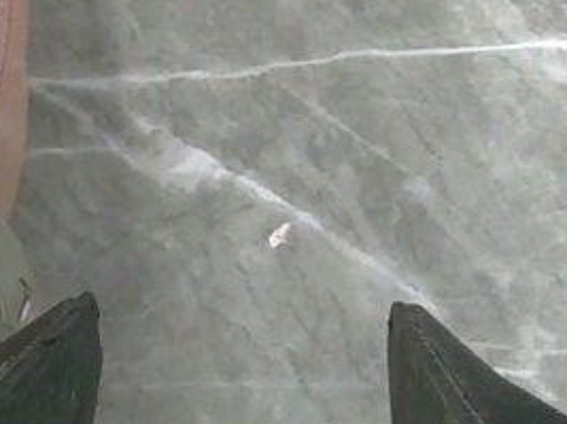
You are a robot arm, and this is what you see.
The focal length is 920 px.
Looking at this photo, what's the depth of the spot at (291, 316)? Measure in mm. Answer in JSON.
Answer: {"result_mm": 256}
Depth reading at the spot at (342, 323)? Measure in mm. Answer in JSON.
Answer: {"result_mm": 258}
Guess how far the spot at (302, 346) is from the lens. Measure in mm. Answer in JSON.
Answer: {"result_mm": 255}
depth of the spot at (349, 412)
Measure in mm. Answer in JSON.
Answer: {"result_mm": 253}
Give the depth of the spot at (185, 162) relative to the camera. Measure in mm. Answer in JSON.
Answer: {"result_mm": 260}
